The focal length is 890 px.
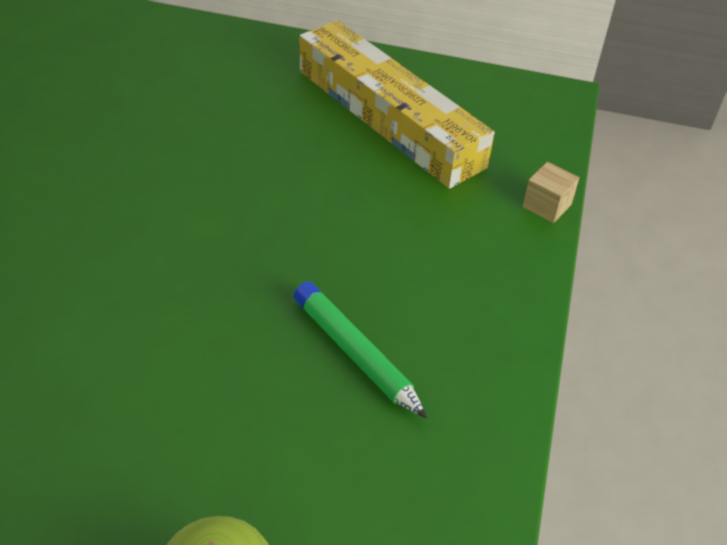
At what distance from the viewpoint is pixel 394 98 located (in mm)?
745

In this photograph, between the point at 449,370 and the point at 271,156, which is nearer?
the point at 449,370

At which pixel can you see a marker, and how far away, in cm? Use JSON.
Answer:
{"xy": [358, 348], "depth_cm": 59.2}

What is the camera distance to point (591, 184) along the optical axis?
6.781 feet

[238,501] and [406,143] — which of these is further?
[406,143]

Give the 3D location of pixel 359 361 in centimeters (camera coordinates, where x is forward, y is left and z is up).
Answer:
(59.1, 0.3, -5.9)

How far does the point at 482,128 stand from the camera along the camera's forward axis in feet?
2.370

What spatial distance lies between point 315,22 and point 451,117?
49.9 centimetres

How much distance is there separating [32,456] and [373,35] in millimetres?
776

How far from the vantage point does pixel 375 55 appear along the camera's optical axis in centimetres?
78.7

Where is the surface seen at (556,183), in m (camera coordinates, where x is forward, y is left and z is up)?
(0.696, -0.151, 0.069)

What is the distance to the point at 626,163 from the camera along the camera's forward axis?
2.125 m

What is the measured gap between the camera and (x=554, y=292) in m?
0.656

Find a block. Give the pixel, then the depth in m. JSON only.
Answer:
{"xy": [550, 192], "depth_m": 0.692}

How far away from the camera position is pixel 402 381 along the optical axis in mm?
574

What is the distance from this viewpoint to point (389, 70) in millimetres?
773

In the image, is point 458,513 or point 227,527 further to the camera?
point 458,513

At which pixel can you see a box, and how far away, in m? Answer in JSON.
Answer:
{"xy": [396, 104], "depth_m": 0.740}

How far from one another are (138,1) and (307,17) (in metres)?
0.307

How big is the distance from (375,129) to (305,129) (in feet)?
0.201
